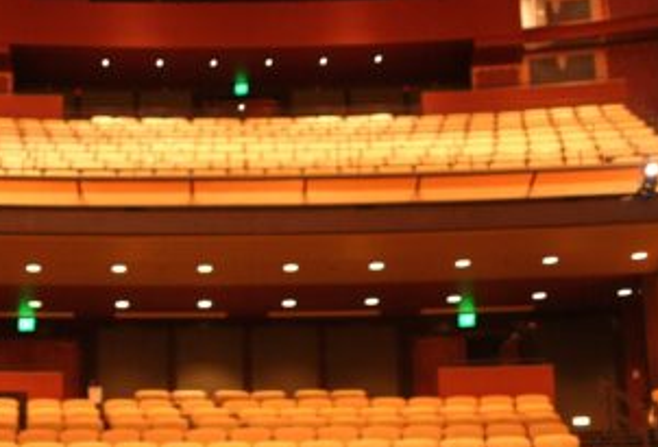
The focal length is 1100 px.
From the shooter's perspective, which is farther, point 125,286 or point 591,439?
point 125,286

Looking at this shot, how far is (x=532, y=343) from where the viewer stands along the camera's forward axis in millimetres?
13982

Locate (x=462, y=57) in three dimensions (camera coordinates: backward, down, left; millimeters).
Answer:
(-16015, -2303, -1857)

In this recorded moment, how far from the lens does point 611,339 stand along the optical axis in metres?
14.0

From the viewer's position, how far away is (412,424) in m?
9.29

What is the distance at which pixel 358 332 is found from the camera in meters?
14.0

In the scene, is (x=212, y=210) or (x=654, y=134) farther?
(x=654, y=134)

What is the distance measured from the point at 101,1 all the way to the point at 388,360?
21.1 ft

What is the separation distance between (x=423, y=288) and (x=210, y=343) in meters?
3.03

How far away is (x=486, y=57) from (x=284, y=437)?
8.24 meters

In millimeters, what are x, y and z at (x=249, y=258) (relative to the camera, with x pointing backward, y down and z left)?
(-11222, 359, 819)

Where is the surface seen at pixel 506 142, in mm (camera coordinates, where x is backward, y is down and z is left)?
(-12586, -874, -1953)

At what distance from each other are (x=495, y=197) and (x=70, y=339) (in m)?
5.79

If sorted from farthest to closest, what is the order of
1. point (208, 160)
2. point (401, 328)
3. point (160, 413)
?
1. point (401, 328)
2. point (208, 160)
3. point (160, 413)

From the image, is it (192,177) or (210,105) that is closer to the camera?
(192,177)

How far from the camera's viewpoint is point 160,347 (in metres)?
13.8

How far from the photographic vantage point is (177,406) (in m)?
10.1

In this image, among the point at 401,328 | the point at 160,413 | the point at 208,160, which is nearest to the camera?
the point at 160,413

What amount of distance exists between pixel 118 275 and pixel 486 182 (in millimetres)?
3960

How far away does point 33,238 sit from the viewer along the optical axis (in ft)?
34.1

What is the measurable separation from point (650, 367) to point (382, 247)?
355 centimetres

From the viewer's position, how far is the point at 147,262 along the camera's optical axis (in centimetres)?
1124

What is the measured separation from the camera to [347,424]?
369 inches
